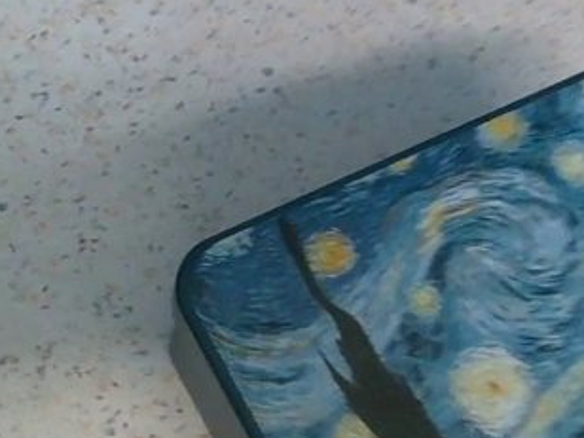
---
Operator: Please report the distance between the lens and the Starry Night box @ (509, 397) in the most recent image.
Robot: around 185 mm
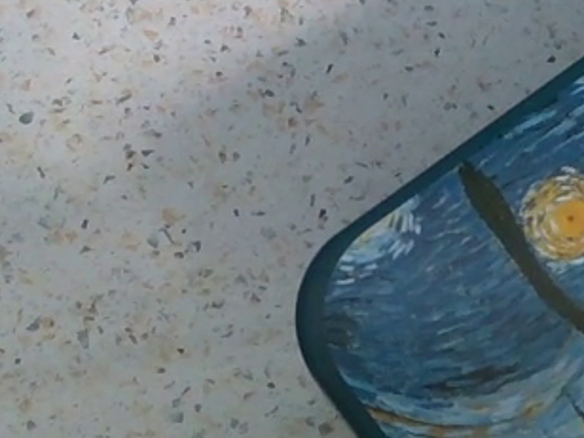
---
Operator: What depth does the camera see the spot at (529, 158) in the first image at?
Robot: around 215 mm
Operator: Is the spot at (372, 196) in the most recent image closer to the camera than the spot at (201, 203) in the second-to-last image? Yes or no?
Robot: yes
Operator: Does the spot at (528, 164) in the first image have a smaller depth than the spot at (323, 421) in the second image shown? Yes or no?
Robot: no
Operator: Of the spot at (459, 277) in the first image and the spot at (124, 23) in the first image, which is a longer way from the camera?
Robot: the spot at (124, 23) in the first image
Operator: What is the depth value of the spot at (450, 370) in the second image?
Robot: around 94 mm
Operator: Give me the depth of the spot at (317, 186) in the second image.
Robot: around 180 mm
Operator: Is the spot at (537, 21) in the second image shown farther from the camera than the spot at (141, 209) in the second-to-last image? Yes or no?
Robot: no
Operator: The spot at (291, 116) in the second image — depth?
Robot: around 186 mm
